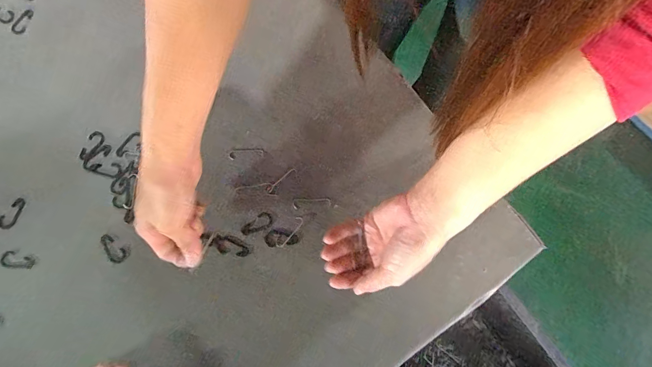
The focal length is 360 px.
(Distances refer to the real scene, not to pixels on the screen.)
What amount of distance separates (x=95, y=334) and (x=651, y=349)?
1.38 metres

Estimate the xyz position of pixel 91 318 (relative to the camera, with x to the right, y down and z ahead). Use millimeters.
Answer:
(-245, 141, 372)

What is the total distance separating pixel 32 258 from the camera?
39.2 centimetres

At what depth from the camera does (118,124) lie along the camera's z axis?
426mm

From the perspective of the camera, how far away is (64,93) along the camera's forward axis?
0.44 metres

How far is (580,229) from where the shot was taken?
3.739 ft

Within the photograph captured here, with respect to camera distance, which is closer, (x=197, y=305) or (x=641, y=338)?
(x=197, y=305)

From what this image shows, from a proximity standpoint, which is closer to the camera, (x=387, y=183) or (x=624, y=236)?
(x=387, y=183)

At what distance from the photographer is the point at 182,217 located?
30.1 cm

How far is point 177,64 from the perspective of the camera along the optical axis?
27.0 cm

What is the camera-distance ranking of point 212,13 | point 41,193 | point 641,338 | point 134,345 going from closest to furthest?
1. point 212,13
2. point 134,345
3. point 41,193
4. point 641,338

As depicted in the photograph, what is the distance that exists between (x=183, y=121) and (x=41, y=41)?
33.3 centimetres

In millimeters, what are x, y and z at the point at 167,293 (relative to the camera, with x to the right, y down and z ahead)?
(-169, 117, 378)

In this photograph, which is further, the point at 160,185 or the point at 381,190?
the point at 381,190

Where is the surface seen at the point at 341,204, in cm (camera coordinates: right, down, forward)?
(1.7, 2.3, 40.4)

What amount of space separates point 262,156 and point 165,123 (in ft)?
0.50

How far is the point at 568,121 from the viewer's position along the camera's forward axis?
235mm

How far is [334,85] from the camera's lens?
1.447ft

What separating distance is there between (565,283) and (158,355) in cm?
117.9

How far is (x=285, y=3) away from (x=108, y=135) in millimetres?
272

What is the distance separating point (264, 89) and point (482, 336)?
1.542 ft

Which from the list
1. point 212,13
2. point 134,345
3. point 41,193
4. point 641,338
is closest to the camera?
point 212,13

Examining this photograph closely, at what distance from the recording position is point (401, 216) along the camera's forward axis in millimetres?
310
